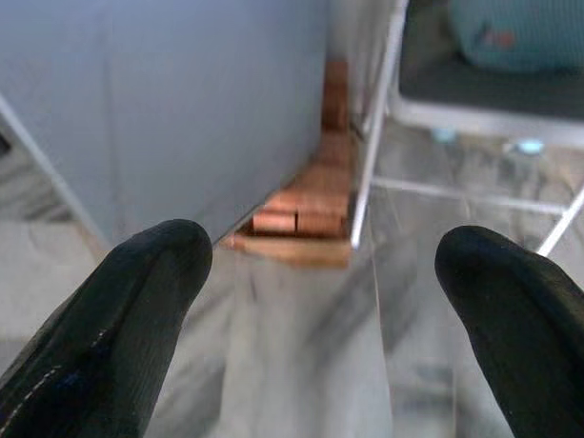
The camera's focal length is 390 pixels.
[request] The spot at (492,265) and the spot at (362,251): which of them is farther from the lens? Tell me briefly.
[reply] Probably the spot at (362,251).
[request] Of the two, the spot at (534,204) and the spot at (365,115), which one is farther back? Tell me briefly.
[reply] That's the spot at (365,115).
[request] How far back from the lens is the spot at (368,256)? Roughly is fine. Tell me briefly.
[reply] Looks like 0.89 m.
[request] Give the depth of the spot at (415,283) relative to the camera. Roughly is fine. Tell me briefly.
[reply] 0.85 m or so.
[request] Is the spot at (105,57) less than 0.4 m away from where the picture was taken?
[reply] yes
